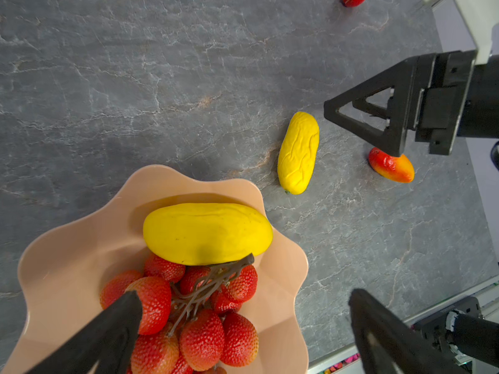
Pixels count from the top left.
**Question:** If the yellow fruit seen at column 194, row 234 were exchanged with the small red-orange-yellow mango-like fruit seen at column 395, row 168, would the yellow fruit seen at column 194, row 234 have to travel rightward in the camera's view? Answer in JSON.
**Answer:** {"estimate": "yes"}

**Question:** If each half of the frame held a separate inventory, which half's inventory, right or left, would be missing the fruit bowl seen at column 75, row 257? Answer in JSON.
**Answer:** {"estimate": "right"}

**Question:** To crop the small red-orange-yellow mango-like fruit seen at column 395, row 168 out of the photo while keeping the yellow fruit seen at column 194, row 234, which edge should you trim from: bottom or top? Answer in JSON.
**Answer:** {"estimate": "top"}

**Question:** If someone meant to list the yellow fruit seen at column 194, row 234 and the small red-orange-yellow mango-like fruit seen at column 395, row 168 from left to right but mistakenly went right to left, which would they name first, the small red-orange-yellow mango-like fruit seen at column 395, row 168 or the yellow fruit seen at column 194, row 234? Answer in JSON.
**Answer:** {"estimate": "the small red-orange-yellow mango-like fruit"}

